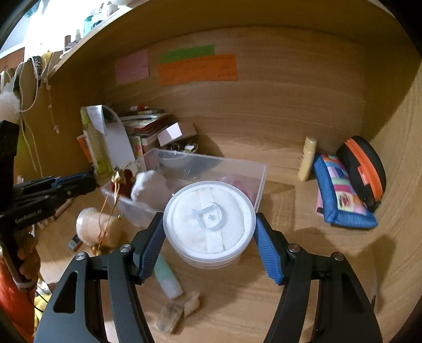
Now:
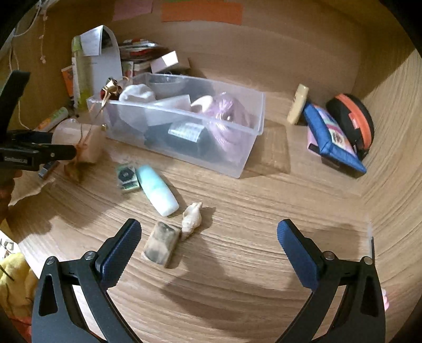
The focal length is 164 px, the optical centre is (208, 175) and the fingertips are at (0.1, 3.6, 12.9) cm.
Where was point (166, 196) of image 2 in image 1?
[173, 285]
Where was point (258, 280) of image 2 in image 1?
out of view
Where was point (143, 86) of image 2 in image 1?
[153, 174]
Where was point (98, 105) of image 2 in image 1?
[111, 198]
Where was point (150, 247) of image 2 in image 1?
[160, 322]
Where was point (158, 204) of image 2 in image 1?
[166, 290]
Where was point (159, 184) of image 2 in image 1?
[168, 275]
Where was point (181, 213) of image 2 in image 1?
[185, 297]
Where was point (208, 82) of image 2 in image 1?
[212, 158]
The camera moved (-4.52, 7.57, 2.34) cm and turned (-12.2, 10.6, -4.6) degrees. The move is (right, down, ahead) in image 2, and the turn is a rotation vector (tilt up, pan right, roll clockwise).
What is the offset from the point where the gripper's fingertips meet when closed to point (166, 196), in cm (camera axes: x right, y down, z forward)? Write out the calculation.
Same point in image 1: (173, 285)
Lens distortion: too large to triangulate
Estimated depth: about 16.0 cm
Right of the camera = (x - centre x) * depth / focal length = (166 - 208) * 16.0 / 164 = -4.1 cm
Down from the camera = (y - centre y) * depth / focal length = (196 - 175) * 16.0 / 164 = 2.0 cm
From the fingertips = (right, down, depth) - fingertips = (-4.1, 2.0, 16.0) - (0.1, 3.6, 12.9) = (-4.2, -1.6, 3.1) cm
Would closing now pinch that exact spot? no
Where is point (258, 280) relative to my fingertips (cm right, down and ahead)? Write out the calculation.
Same point in image 1: out of view, so can't triangulate
Estimated depth: about 12.0 cm
Right of the camera: about 4.5 cm
Down from the camera: about 9.5 cm
From the fingertips = (right, down, depth) - fingertips = (4.5, 9.5, 12.0) - (0.1, 3.6, 12.9) = (4.4, 5.9, -0.9) cm
Would closing now pinch that exact spot? no
